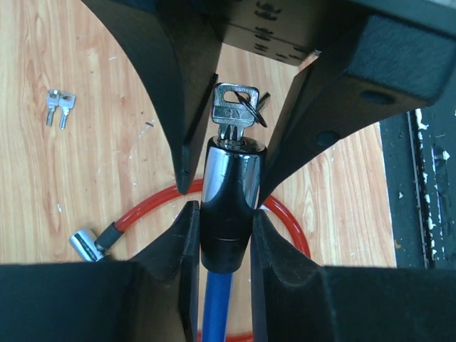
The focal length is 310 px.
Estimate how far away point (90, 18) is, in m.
0.35
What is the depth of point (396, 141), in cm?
28.9
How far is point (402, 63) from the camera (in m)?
0.06
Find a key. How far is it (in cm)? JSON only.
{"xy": [68, 97], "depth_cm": 35.0}
